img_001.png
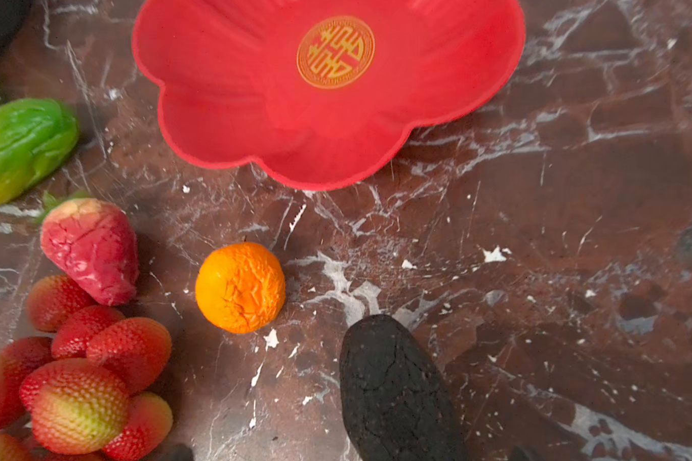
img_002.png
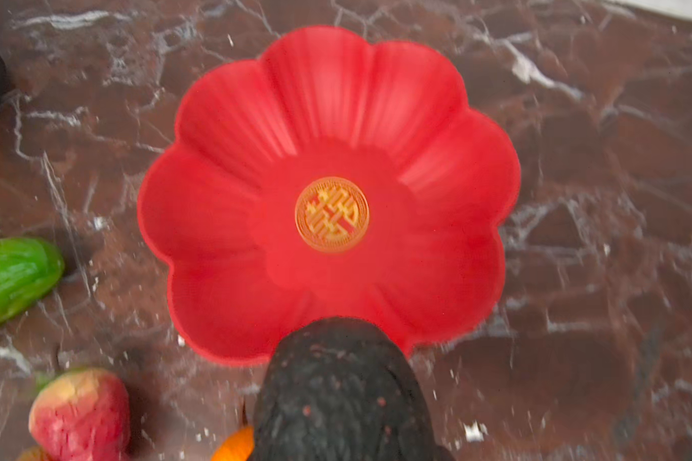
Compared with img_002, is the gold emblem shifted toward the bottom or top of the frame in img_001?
Top.
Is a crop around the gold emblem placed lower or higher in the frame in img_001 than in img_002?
Higher.
